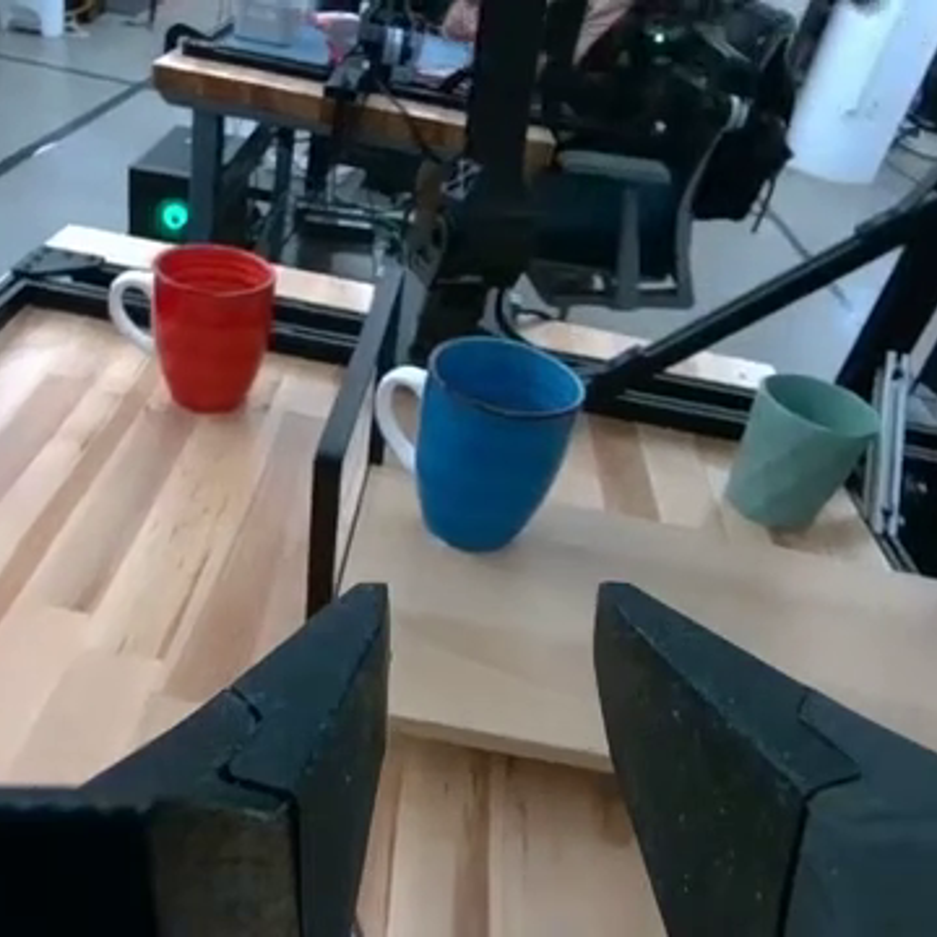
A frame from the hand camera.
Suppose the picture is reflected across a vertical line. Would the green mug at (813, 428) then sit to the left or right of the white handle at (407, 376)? Left
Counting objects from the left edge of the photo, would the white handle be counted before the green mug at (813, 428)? Yes
